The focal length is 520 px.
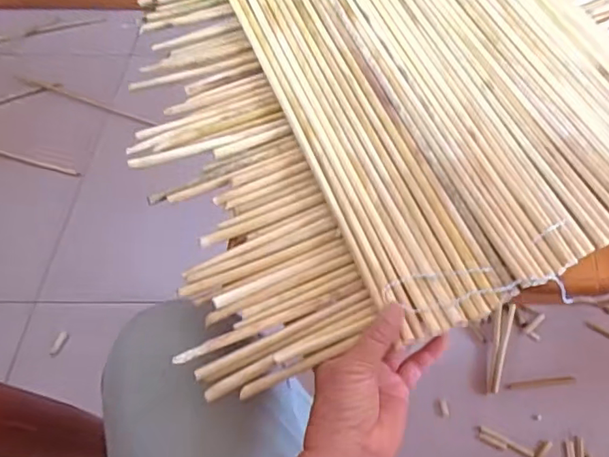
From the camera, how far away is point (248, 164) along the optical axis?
49.3cm

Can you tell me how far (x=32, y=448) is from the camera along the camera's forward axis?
59.1 cm

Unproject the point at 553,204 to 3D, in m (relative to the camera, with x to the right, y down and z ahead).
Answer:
(0.213, -0.021, 0.411)

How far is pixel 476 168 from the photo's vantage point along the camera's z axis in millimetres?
443

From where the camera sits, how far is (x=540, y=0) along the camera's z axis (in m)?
0.530

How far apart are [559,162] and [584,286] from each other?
112 mm

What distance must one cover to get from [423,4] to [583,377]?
63.8 centimetres

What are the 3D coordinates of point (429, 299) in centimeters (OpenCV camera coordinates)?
(9.6, 5.4, 38.7)

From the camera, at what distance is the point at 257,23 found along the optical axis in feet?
1.873

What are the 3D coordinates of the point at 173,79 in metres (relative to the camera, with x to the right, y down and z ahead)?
(-0.130, -0.157, 0.568)

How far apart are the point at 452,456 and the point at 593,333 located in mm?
307

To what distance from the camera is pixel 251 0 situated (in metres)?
0.590

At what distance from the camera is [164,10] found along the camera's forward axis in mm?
618

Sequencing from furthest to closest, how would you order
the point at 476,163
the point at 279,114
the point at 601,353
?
the point at 601,353
the point at 279,114
the point at 476,163

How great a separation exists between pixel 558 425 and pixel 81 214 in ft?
3.056

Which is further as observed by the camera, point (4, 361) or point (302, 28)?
point (4, 361)

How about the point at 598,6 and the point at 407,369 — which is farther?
the point at 598,6

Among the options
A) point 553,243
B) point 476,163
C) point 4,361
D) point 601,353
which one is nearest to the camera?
point 553,243

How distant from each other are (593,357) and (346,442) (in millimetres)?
640

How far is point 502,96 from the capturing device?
0.474 metres

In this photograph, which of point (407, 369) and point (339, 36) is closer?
point (407, 369)

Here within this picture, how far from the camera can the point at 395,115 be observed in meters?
0.483

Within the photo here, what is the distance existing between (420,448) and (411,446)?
0.013 m
